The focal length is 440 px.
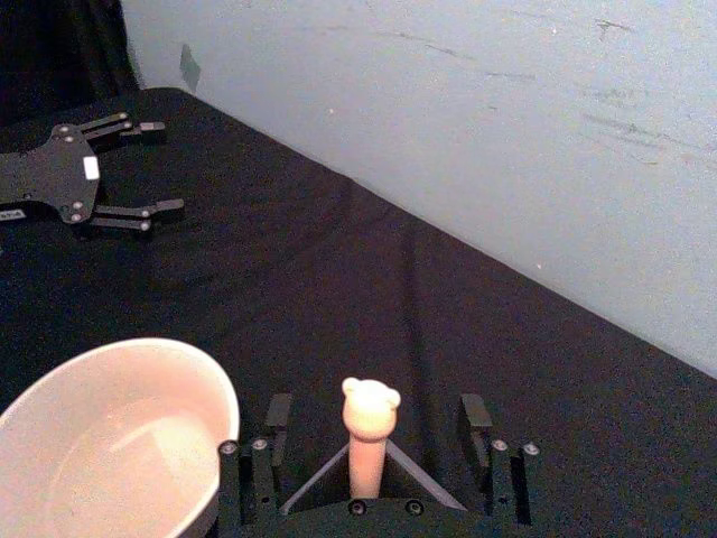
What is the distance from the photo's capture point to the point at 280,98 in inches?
22.79

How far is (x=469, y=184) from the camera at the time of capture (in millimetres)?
433

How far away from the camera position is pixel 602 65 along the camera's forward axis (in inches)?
11.93

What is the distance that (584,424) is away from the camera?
315 millimetres

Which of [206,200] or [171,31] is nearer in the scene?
[206,200]

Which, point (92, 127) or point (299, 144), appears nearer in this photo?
point (92, 127)

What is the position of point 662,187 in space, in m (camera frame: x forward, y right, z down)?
(0.314, 0.220, -0.058)

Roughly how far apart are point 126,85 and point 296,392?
79.4 cm

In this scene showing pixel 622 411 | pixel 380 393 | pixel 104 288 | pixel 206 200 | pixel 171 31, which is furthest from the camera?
pixel 171 31

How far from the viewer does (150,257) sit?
1.450 ft

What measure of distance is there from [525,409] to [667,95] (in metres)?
0.234

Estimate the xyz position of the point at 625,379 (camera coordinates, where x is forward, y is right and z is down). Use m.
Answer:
(0.342, 0.211, 0.086)

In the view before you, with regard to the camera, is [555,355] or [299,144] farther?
[299,144]

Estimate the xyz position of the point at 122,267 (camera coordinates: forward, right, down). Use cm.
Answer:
(43.1, -22.9, -0.2)

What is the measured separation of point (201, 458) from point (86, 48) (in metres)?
0.798

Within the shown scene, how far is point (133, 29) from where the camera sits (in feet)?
2.546

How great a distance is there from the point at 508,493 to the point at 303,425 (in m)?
0.215

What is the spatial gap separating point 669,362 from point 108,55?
954mm

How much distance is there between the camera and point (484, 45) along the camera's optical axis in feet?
1.163

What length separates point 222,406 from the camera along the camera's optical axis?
0.845ft

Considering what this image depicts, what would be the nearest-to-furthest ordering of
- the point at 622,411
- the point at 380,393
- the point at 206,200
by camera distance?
the point at 380,393
the point at 622,411
the point at 206,200

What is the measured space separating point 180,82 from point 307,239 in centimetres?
47.8

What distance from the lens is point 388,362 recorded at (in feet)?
1.158
